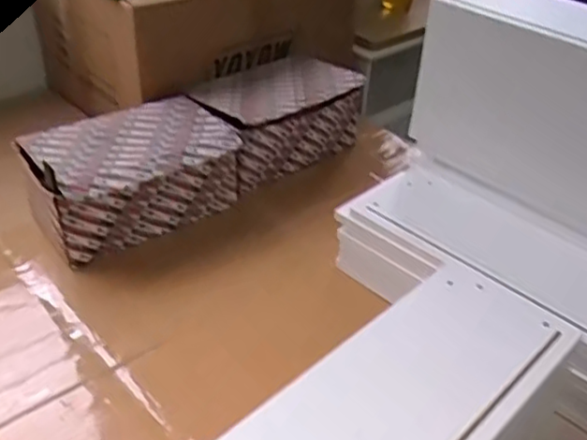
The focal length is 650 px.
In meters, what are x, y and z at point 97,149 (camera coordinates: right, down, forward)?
(-0.240, -0.087, 0.816)

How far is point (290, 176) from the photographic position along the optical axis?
39.46 inches

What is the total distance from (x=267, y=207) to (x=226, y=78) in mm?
233

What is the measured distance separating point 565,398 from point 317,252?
1.155 ft

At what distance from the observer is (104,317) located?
2.706 ft

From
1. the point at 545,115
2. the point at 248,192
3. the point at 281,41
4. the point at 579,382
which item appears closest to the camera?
the point at 579,382

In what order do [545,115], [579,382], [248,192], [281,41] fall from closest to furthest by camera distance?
[579,382]
[545,115]
[248,192]
[281,41]

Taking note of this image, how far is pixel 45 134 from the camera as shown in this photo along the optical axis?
837 mm

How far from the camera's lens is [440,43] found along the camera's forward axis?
0.75 meters

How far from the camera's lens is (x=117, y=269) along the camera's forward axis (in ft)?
2.87

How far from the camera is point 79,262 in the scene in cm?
80.0

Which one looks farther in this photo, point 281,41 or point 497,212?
point 281,41

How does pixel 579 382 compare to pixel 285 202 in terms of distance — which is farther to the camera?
pixel 285 202

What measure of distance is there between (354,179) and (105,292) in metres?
0.47

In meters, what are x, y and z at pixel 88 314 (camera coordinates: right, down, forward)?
(-0.254, 0.117, 0.826)

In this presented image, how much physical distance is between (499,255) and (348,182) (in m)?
0.38

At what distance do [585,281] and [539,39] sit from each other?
0.27 metres

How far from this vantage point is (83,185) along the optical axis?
74.3cm

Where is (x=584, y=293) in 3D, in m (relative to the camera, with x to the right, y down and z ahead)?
(0.332, 0.084, 0.727)

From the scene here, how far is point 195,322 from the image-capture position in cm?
82.8

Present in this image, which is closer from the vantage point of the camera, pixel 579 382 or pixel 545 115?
pixel 579 382

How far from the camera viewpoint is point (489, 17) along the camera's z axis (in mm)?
696

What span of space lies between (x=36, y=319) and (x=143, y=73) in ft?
1.22
